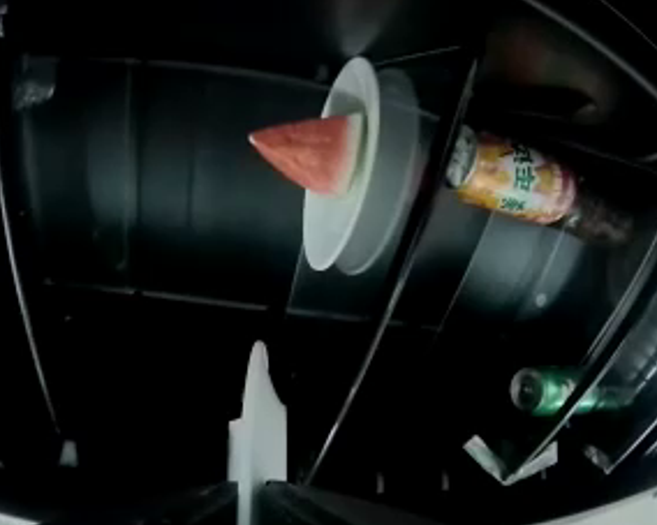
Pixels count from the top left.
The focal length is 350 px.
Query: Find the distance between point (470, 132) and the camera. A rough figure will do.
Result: 28 cm, roughly.
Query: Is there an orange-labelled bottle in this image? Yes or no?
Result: yes
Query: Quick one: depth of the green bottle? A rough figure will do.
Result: Its depth is about 38 cm.
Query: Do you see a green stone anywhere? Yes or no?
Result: no
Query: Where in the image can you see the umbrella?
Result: I can't tell, because I don't see any umbrella.
